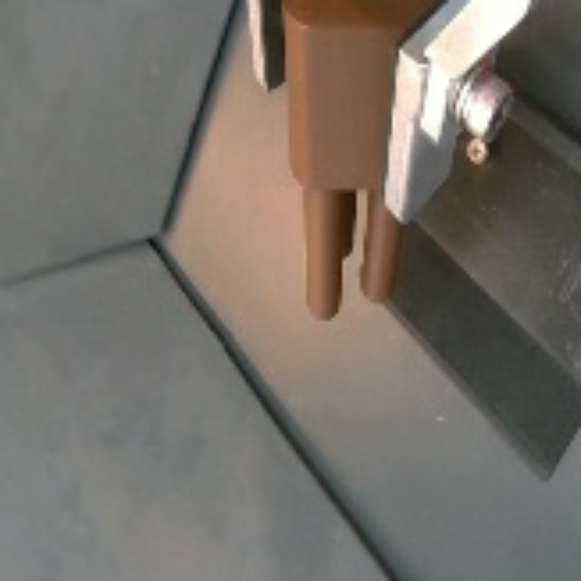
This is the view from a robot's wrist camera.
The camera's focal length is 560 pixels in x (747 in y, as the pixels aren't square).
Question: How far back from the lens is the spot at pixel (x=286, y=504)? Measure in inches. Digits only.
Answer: 14.7

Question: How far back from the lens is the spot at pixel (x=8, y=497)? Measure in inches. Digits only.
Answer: 16.0

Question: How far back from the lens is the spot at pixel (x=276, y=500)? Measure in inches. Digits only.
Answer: 14.8

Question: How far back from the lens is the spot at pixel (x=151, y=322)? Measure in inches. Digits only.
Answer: 17.2

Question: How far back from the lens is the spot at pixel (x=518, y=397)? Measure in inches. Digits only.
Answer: 10.5

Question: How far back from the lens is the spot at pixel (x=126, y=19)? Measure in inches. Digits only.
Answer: 14.9

